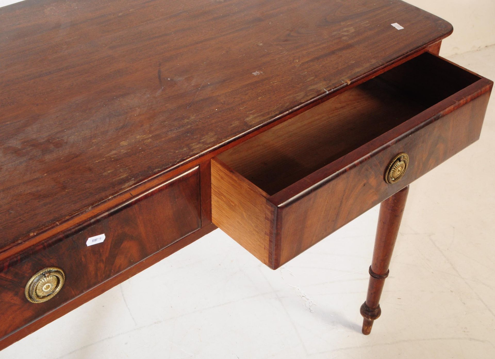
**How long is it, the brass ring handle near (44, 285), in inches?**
2.2

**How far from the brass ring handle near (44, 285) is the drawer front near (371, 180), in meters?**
0.480

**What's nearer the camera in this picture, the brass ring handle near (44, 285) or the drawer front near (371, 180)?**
brass ring handle

